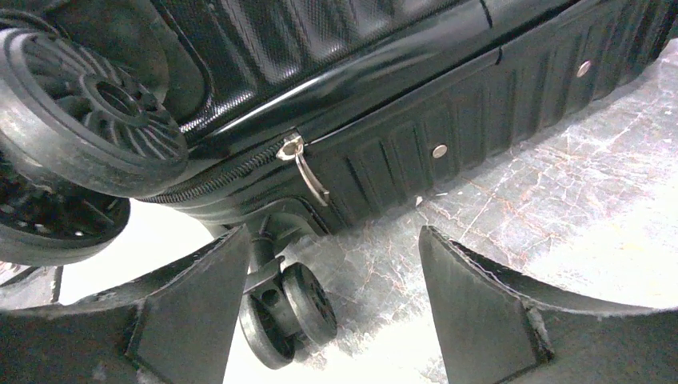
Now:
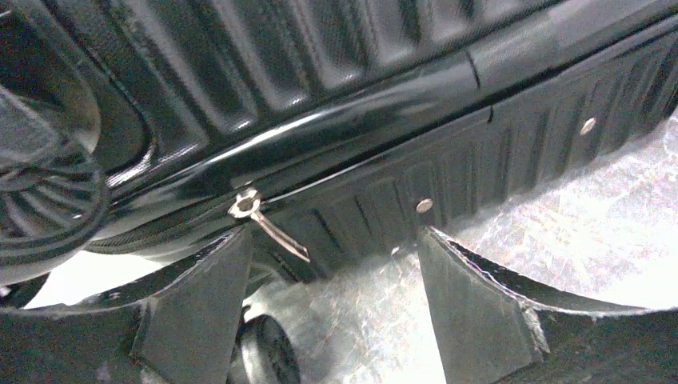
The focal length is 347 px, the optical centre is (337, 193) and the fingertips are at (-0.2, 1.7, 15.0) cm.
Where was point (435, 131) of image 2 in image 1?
[450, 74]
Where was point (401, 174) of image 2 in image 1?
[420, 118]
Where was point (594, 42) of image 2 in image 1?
out of view
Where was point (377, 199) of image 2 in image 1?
[398, 145]
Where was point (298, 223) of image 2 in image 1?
[329, 169]
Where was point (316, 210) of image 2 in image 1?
[345, 156]
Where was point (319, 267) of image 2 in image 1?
[348, 217]
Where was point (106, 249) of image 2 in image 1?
[169, 198]
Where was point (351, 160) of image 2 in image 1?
[378, 104]
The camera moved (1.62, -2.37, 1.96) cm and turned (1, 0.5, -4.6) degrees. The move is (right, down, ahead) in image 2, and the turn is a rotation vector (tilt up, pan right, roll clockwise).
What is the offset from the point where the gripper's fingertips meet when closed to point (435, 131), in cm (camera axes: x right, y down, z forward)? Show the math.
In image 1: (450, 74)
Lens distortion: small
With the camera's turn undone = (450, 74) rotated by (-1, -0.5, 4.6) degrees = (455, 90)
Shift in y = 90 - 131 = -41 px
Pixels from centre = 90 - 193 = -103 px
Depth = (focal length * move down - pixels from centre * move ahead) / shift = (347 * (-2.37) - (-103) * 1.96) / (-41) = (-822.39 - (-201.88)) / (-41) = -620.51 / (-41) = 15.1 cm
Right of the camera = (x - centre x) * depth / focal length = (435 - 337) * 15.1 / 347 = 4.3 cm
Down from the camera = (y - centre y) * depth / focal length = (131 - 193) * 15.1 / 347 = -2.7 cm
From the fingertips = (right, down, depth) - fingertips = (4.3, -2.7, 15.1) - (-0.2, 1.7, 15.0) = (4.5, -4.4, 0.1) cm
Is that point where the fingertips would close? no
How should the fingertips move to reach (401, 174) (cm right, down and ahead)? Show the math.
In image 1: (420, 118)
Lens distortion: small
With the camera's turn undone = (420, 118) rotated by (-1, -0.5, 4.6) degrees = (422, 131)
Shift in y = 131 - 174 = -43 px
Pixels from centre = 131 - 193 = -62 px
Depth = (focal length * move down - pixels from centre * move ahead) / shift = (347 * (-2.37) - (-62) * 1.96) / (-43) = (-822.39 - (-121.52)) / (-43) = -700.87 / (-43) = 16.3 cm
Right of the camera = (x - centre x) * depth / focal length = (401 - 337) * 16.3 / 347 = 3.0 cm
Down from the camera = (y - centre y) * depth / focal length = (174 - 193) * 16.3 / 347 = -0.9 cm
From the fingertips = (right, down, depth) - fingertips = (3.0, -0.9, 16.3) - (-0.2, 1.7, 15.0) = (3.2, -2.6, 1.3) cm
Is that point where the fingertips would close? no
